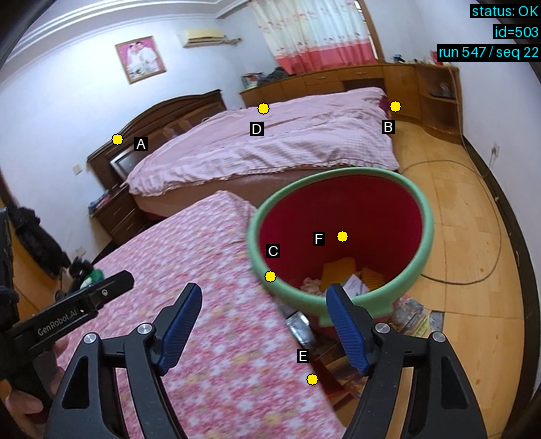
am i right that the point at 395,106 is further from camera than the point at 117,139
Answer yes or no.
yes
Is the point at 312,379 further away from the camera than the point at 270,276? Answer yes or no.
no
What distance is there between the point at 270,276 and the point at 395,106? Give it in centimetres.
About 284.7 centimeters apart.
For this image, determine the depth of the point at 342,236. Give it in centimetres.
It's 40.3 centimeters away.
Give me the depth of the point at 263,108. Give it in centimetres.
The camera is 199.7 centimeters from the point at 263,108.
